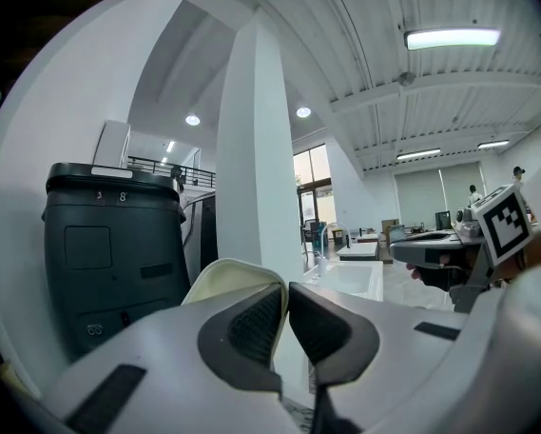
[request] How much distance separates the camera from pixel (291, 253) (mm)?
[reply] 455 millimeters
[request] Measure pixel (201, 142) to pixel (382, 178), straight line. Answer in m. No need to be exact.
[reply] 7.18 meters
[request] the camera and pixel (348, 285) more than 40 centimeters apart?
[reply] Yes
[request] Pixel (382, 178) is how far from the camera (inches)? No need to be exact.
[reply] 159 inches
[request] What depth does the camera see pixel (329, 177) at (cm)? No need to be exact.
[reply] 536 centimeters
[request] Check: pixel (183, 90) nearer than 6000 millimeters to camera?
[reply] Yes
